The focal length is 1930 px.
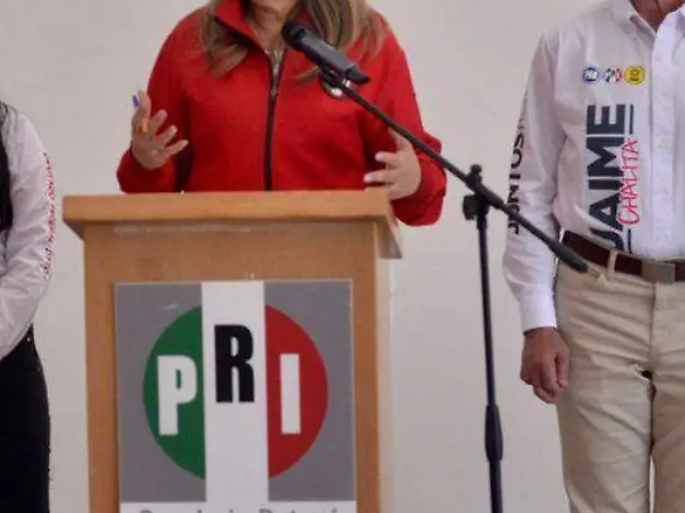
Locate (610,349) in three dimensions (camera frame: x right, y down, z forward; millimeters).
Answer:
(459, 161, 3358)

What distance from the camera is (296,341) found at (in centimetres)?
268

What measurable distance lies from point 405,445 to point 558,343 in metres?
1.89

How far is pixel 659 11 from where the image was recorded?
3.41 meters

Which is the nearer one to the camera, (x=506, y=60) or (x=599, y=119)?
(x=599, y=119)

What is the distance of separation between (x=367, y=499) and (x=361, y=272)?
32cm

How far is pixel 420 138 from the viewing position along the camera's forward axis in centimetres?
303

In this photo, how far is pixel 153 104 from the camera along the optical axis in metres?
3.33

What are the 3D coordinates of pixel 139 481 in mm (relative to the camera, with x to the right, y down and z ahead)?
(-284, 315, 2681)

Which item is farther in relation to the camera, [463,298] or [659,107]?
[463,298]

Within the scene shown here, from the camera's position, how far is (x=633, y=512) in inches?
134

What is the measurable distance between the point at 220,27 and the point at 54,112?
2.11 meters

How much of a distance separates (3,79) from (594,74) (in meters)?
2.40

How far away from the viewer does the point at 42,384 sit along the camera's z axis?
3.49 metres

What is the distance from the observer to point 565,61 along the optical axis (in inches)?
135

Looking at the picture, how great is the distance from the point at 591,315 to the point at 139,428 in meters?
1.00

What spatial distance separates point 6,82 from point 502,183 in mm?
1404

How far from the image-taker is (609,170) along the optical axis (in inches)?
132

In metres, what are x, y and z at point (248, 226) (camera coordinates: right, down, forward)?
(-0.13, -0.04, 2.67)

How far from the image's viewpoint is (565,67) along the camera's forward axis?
343cm

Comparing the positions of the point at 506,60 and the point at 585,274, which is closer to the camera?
the point at 585,274
